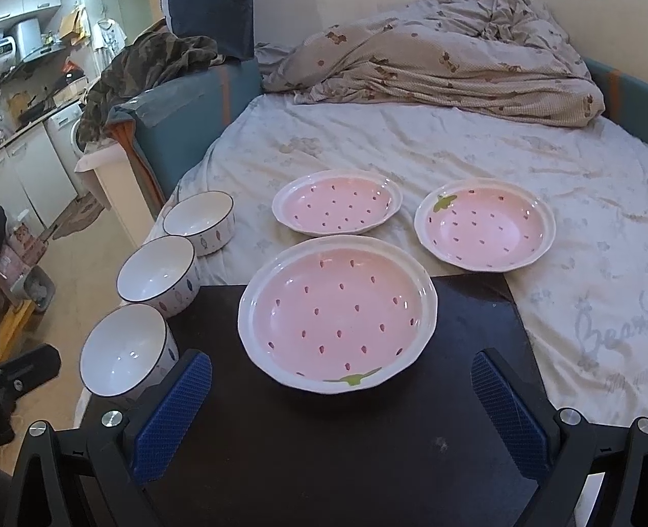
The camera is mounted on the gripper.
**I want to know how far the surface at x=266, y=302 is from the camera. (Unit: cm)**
33.5 cm

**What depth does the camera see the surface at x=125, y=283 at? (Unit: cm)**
33.7 cm

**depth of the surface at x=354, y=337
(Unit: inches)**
11.9 in

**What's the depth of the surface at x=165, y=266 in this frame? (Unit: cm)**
38.3 cm

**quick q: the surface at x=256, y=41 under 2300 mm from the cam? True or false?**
True

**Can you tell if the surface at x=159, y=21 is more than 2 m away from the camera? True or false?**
False

